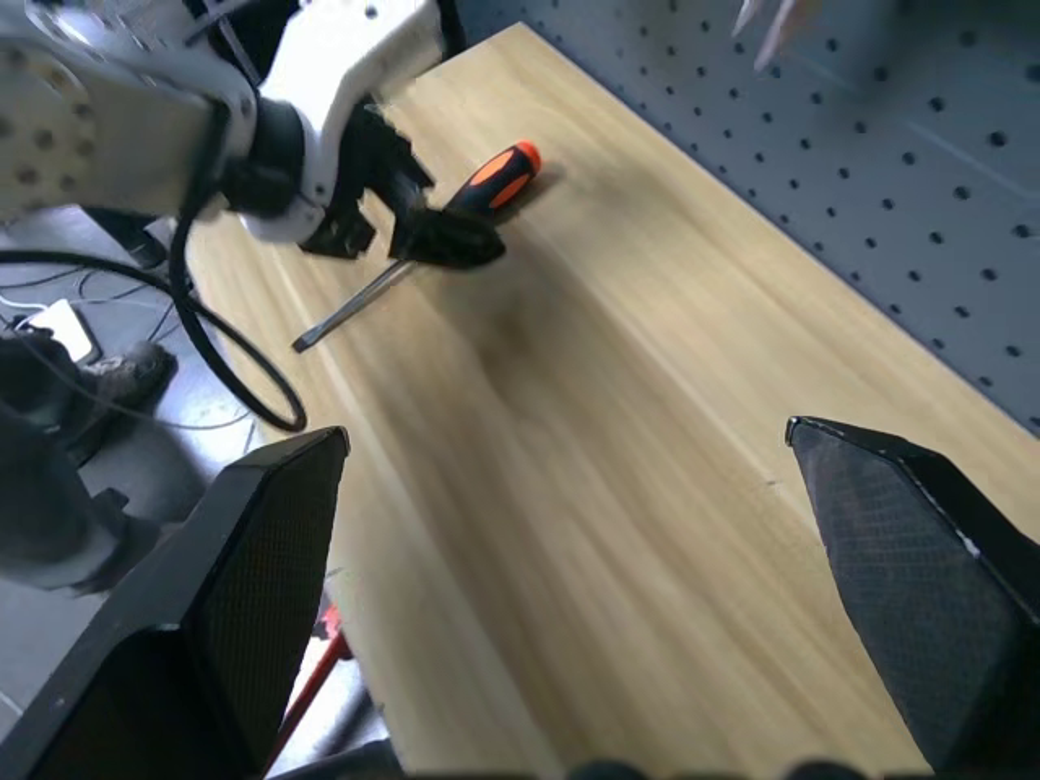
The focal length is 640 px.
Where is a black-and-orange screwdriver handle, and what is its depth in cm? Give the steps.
Position in the image: (493, 187)
Opposite edges: (481, 167), (513, 199)
Apparent span = √((513 − 481)² + (199 − 167)²) = 45 px
True span ≈ 2.6 cm
Depth = focal length × true span ÷ apparent span = 640 × 2.6 ÷ 45 = 37.0 cm
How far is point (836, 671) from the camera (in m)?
0.241
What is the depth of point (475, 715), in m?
0.256
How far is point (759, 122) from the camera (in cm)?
31.4
